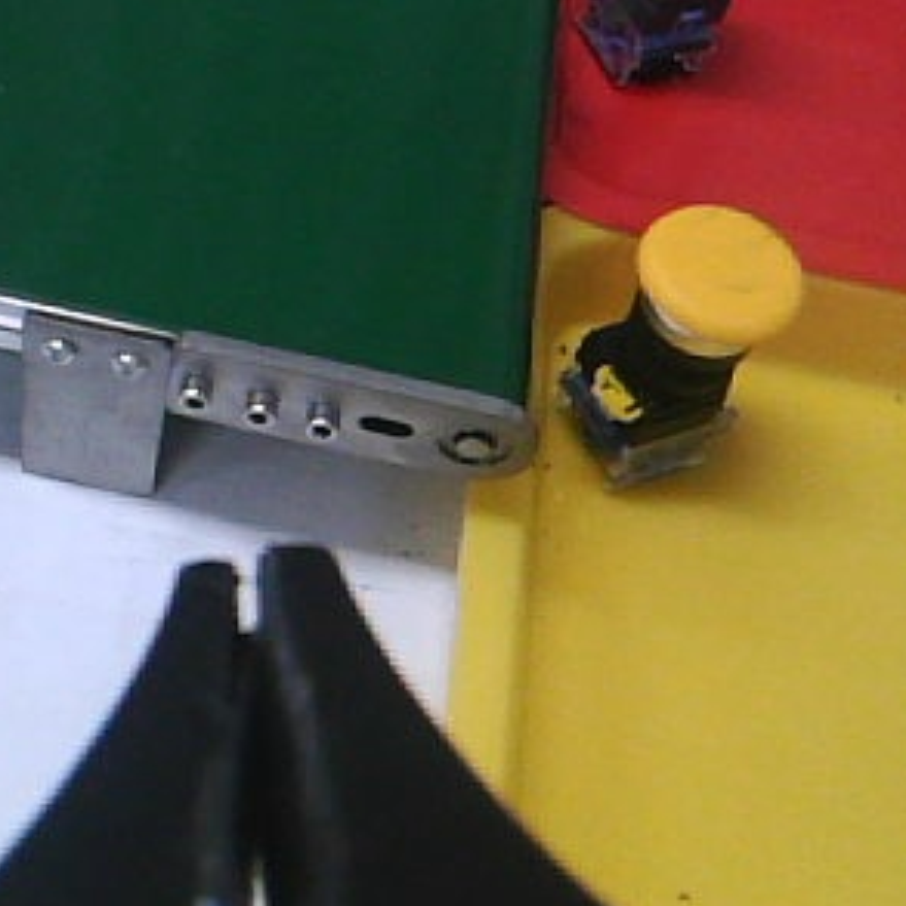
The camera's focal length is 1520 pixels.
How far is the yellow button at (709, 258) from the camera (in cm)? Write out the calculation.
Physical size ~ 3.7 cm
Edges: (684, 207), (754, 348)
Apparent size = sqrt((754 - 684)**2 + (348 - 207)**2) = 157 px
Distance from the camera = focal length * physical size / apparent size = 1520 * 3.7 / 157 = 35.8 cm
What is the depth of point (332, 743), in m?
0.09
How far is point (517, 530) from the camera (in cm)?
35.5
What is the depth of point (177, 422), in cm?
39.5
